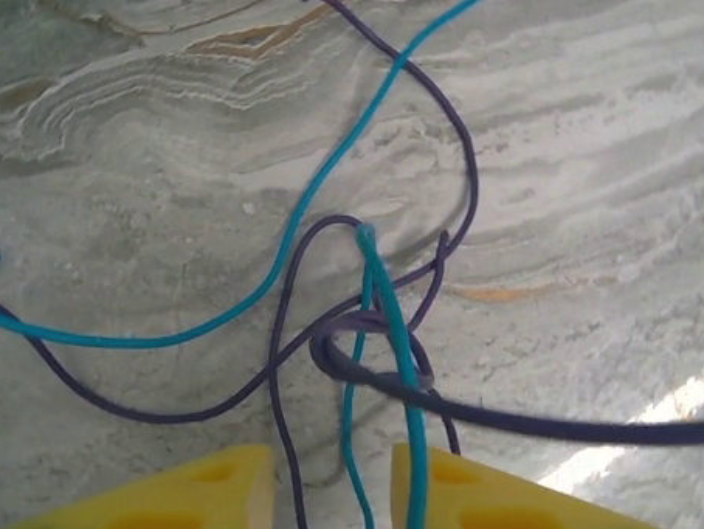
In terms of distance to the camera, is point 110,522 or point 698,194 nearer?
point 110,522

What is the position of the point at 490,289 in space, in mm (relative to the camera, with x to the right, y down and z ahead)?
(31, 6, 140)

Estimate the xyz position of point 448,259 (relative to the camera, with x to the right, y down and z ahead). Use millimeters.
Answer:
(22, -1, 139)

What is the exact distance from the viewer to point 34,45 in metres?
0.131

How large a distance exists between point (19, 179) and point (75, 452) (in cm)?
6.0

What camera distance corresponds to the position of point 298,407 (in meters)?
0.133

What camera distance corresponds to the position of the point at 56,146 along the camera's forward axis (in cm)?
13.0

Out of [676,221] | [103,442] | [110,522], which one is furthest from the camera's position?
[676,221]

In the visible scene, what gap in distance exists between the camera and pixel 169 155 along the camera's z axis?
13.3 centimetres

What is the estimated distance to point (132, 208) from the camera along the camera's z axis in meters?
0.131

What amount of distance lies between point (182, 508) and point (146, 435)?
6.2 cm

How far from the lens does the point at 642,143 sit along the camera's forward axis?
0.148m

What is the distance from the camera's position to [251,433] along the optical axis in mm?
131

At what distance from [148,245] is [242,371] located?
0.113 ft

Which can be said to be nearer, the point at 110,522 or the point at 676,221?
the point at 110,522

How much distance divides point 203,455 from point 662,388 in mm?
105

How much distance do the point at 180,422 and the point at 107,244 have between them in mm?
42

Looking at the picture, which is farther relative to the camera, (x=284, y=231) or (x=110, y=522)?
(x=284, y=231)

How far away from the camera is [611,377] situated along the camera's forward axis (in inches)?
5.59

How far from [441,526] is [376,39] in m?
0.110

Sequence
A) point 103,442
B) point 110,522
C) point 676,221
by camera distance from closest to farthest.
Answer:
point 110,522
point 103,442
point 676,221

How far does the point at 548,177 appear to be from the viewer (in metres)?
0.144

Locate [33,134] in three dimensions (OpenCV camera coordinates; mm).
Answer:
(-70, -29, 130)
